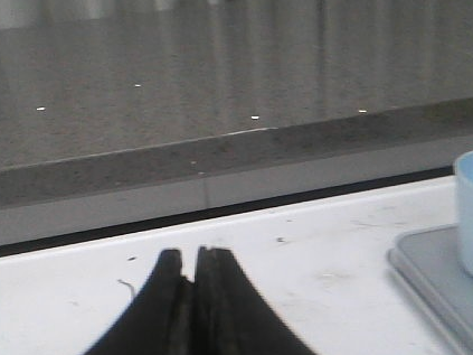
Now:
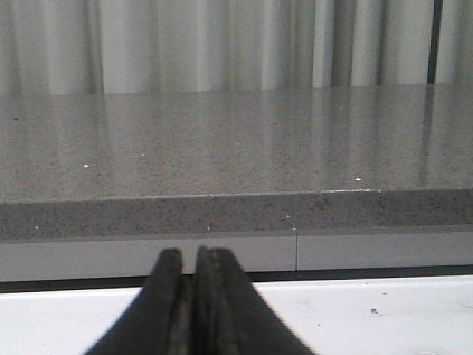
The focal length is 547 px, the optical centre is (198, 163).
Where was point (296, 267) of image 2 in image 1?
[205, 206]
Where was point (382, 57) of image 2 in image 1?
out of view
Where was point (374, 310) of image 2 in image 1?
[280, 239]
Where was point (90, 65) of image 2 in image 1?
out of view
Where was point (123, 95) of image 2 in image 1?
[11, 31]
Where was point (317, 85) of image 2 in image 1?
[212, 1]
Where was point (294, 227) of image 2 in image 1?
[200, 171]
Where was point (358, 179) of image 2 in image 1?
[255, 117]
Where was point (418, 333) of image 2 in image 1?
[319, 256]
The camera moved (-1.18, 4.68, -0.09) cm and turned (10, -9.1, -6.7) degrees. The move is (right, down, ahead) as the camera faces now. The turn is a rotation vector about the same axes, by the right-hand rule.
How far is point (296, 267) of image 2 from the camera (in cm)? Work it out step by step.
Match in image 1: (205, 206)
Lens distortion: small
Corrected for the turn = (205, 206) rotated by (-10, 9.1, 6.7) degrees = (283, 312)
Disparity in y = 312 - 267 = 45 px
Pixels from centre = 312 - 163 = 149 px
Depth = (focal length * move down - pixels from centre * move ahead) / disparity = (547 * 4.68 - 149 * (-0.09)) / 45 = (2559.96 - (-13.41)) / 45 = 2573.37 / 45 = 57.2 cm
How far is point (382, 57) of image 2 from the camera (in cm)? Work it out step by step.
Match in image 1: out of view, so can't triangulate
Depth by eye: about 116.2 cm
